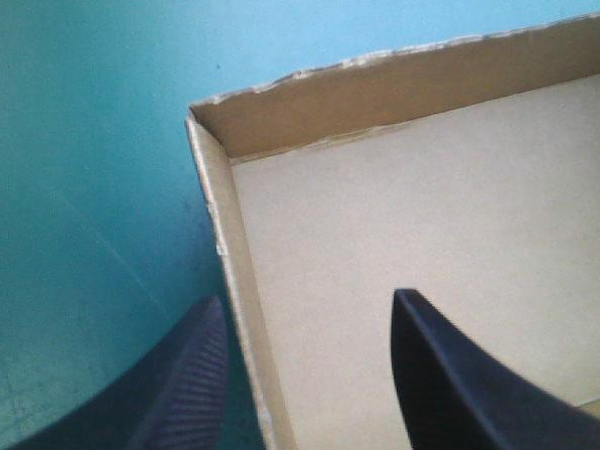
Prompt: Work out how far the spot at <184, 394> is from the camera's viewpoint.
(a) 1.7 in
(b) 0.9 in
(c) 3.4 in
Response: c

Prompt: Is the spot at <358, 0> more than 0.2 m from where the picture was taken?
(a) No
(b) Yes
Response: b

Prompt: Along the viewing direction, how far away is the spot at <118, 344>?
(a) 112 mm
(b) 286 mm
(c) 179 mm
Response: b

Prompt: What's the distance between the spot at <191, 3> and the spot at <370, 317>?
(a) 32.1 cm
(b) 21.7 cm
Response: b

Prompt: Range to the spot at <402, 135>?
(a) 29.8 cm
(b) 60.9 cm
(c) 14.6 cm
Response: a

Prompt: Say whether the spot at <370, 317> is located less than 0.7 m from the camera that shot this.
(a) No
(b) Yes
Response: b

